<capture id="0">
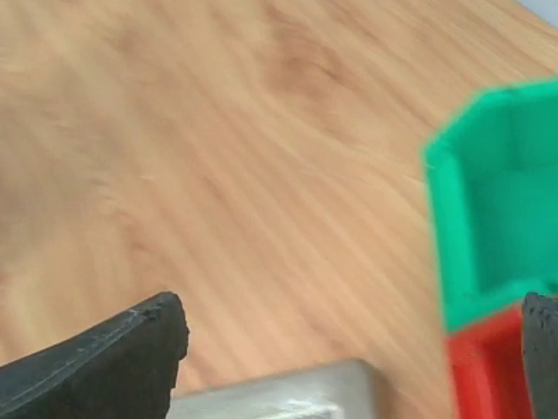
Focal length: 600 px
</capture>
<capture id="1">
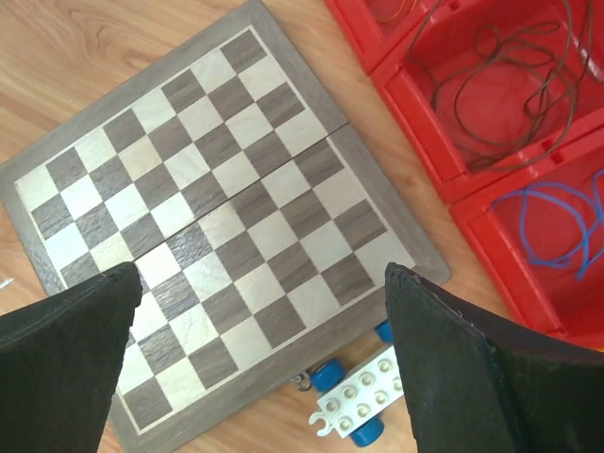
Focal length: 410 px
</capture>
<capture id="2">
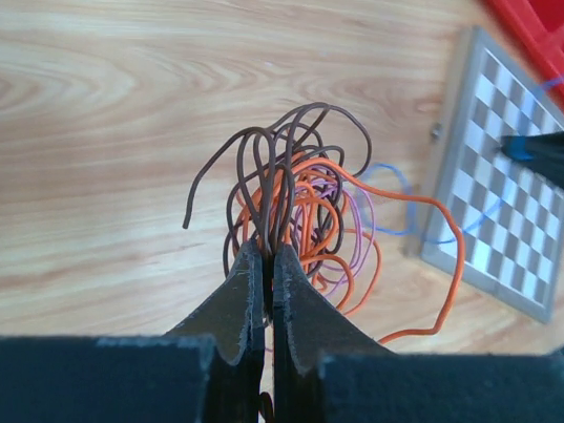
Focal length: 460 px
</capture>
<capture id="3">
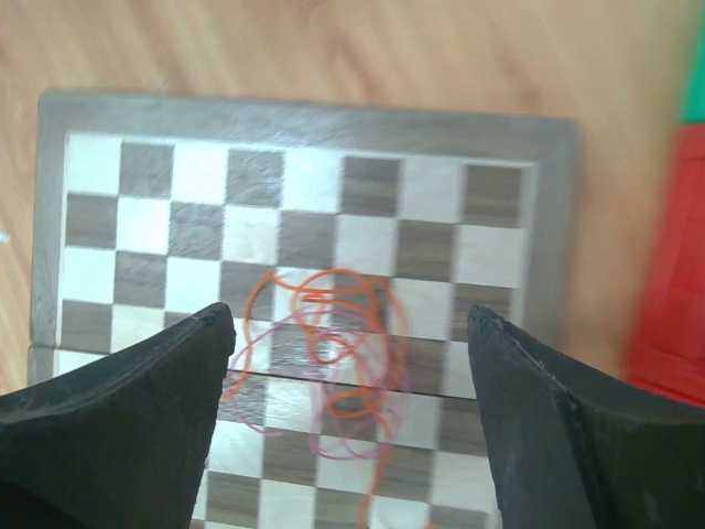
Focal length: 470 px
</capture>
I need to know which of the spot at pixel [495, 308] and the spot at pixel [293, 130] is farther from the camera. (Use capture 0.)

spot at pixel [293, 130]

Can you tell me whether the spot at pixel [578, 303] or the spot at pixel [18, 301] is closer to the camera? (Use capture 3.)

spot at pixel [578, 303]

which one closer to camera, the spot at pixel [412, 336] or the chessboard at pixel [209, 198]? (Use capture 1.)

spot at pixel [412, 336]

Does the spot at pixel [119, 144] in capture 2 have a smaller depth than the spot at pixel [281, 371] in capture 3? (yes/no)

No

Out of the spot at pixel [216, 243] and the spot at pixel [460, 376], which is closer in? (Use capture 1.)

spot at pixel [460, 376]

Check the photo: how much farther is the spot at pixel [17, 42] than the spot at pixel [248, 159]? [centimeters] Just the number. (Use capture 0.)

14.1

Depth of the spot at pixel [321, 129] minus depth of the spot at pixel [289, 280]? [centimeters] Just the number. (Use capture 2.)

31.5

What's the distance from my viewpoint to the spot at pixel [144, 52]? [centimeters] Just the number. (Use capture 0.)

53.2

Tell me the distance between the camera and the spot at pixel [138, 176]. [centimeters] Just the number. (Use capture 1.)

33.1

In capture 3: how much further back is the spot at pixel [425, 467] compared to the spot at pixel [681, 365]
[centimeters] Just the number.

4.2

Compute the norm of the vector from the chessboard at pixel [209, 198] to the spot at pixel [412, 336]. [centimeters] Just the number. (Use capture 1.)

23.9

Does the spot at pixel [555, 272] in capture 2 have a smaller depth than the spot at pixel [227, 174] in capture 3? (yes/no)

No

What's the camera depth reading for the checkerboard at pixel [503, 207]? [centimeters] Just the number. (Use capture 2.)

55.3

